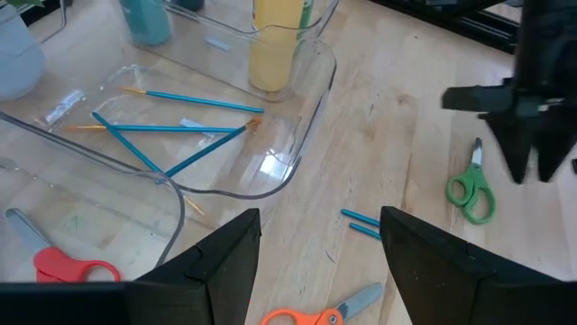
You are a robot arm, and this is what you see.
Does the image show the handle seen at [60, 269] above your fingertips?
no

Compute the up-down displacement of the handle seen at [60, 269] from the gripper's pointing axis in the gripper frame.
down 9.6cm

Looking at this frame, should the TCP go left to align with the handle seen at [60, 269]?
yes

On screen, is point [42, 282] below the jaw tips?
yes

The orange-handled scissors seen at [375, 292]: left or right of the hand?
right

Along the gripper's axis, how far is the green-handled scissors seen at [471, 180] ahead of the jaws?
21.5cm

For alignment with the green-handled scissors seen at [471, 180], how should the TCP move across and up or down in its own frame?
right 19.9cm, then down 7.5cm

